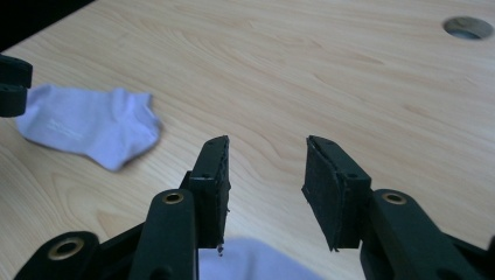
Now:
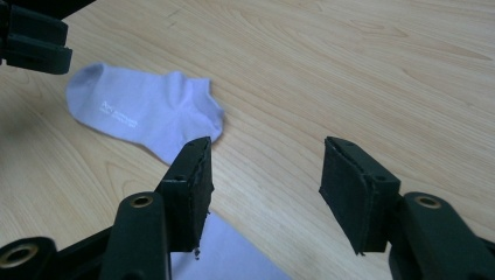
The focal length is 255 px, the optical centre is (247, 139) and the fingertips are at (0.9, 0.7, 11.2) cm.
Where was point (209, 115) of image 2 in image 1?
[147, 124]
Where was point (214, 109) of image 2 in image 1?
[150, 118]
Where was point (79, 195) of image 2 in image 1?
[25, 205]
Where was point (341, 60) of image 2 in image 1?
[265, 69]
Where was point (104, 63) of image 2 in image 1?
[52, 84]
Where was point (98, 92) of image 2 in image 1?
[46, 111]
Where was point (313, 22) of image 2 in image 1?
[244, 38]
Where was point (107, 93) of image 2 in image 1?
[55, 111]
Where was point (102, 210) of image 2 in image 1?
[48, 218]
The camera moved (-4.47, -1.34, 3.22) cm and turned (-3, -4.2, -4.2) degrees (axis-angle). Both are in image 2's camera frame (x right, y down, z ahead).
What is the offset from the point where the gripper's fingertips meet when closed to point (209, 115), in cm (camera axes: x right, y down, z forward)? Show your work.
Match in image 1: (147, 124)
Lens distortion: small
Corrected for the turn = (147, 124) rotated by (3, 4.2, 4.2) degrees = (169, 105)
Parallax in x = 169 - 209 = -40 px
Pixels from centre = 169 - 247 = -78 px
Depth = (focal length × move right - pixels from centre × move ahead) / parallax = (255 × (-4.47) - (-78) × 3.22) / (-40) = (-1139.85 - (-251.16)) / (-40) = -888.69 / (-40) = 22.2 cm
Right of the camera ≈ -3.2 cm
Down from the camera ≈ -2.2 cm
Offset = (right, down, depth) - fingertips = (-3.2, -2.2, 22.2) - (0.9, 0.7, 11.2) = (-4.1, -2.9, 11.0) cm
If I closed now, would that point be between the fingertips? no
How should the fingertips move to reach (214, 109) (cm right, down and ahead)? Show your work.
Match in image 1: (150, 118)
Lens distortion: small
Corrected for the turn = (150, 118) rotated by (3, 4.2, 4.2) degrees = (173, 99)
Parallax in x = 173 - 214 = -41 px
Pixels from centre = 173 - 247 = -74 px
Depth = (focal length × move right - pixels from centre × move ahead) / parallax = (255 × (-4.47) - (-74) × 3.22) / (-41) = (-1139.85 - (-238.28)) / (-41) = -901.57 / (-41) = 22.0 cm
Right of the camera = (x - centre x) × depth / focal length = (214 - 247) × 22.0 / 255 = -2.8 cm
Down from the camera = (y - centre y) × depth / focal length = (109 - 139) × 22.0 / 255 = -2.6 cm
Offset = (right, down, depth) - fingertips = (-2.8, -2.6, 22.0) - (0.9, 0.7, 11.2) = (-3.7, -3.3, 10.8) cm
If I closed now, would that point be between the fingertips? no
